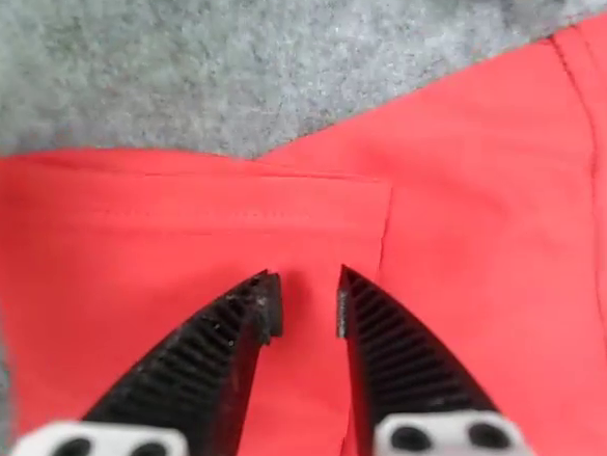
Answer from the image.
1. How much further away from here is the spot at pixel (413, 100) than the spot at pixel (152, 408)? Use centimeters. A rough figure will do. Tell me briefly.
The gap is 6 cm.
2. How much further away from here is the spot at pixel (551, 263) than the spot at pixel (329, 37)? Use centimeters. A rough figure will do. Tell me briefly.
The gap is 4 cm.
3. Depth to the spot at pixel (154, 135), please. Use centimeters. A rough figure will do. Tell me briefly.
Approximately 14 cm.
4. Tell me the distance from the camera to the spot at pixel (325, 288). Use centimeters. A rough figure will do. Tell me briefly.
The camera is 16 cm from the spot at pixel (325, 288).
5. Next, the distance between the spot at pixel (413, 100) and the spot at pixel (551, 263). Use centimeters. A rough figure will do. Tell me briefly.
Straight line: 8 cm.
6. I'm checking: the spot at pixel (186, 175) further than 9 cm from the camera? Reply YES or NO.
YES.
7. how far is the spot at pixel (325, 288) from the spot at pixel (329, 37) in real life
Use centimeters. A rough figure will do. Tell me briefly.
Best guess: 8 cm.
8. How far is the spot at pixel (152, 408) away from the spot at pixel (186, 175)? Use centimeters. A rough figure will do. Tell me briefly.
They're about 8 cm apart.
